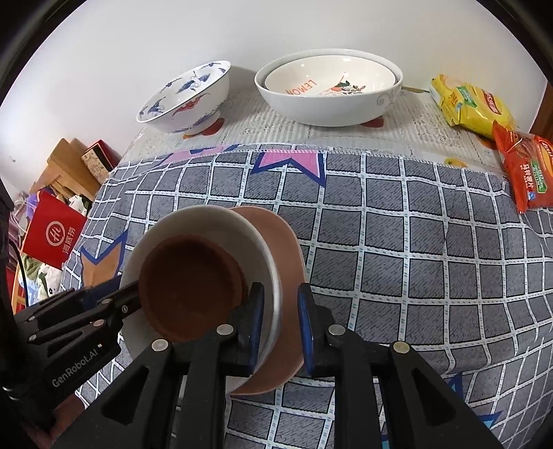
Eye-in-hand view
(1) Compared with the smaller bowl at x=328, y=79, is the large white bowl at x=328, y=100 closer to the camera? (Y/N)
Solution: Y
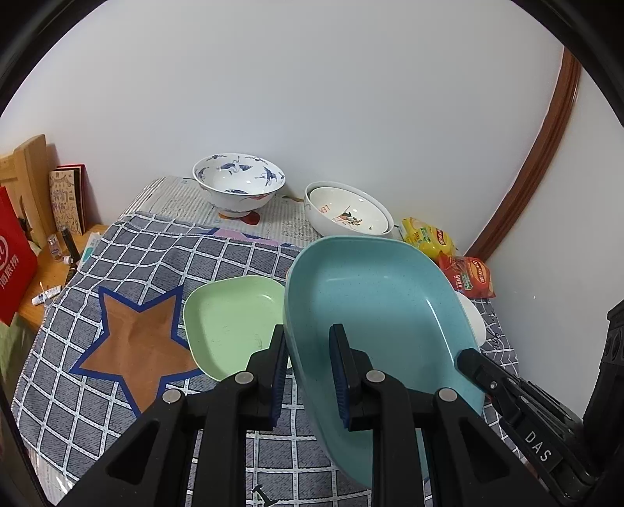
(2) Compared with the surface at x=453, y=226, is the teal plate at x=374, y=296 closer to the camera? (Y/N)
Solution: Y
